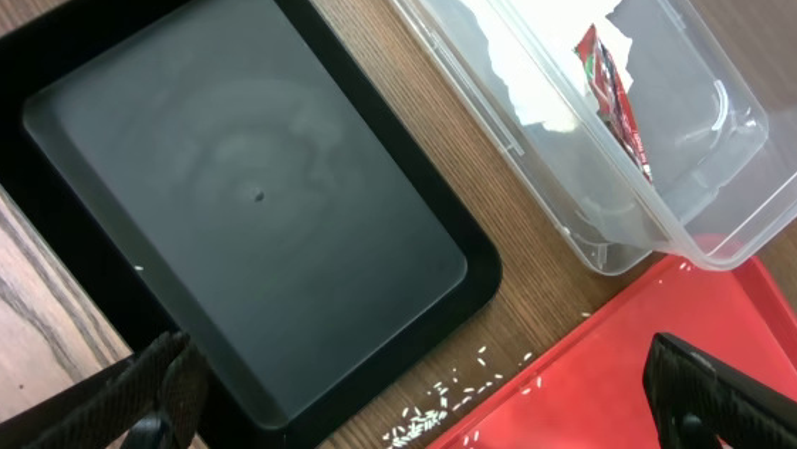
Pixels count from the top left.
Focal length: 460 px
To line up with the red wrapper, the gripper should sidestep right.
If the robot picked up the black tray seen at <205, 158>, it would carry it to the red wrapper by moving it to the right in the frame.
